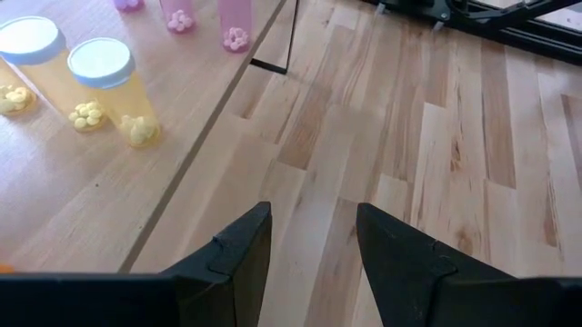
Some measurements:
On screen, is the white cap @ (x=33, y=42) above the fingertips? yes
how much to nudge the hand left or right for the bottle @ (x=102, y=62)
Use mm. 96 to the left
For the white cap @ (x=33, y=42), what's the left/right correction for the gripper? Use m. 0.128 to the left
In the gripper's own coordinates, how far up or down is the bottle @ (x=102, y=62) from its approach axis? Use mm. 55 up
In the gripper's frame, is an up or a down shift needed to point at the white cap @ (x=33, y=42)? up
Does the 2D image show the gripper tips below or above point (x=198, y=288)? above
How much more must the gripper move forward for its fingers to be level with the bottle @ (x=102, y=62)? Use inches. 1.7
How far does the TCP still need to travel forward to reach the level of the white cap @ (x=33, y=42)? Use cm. 4.6
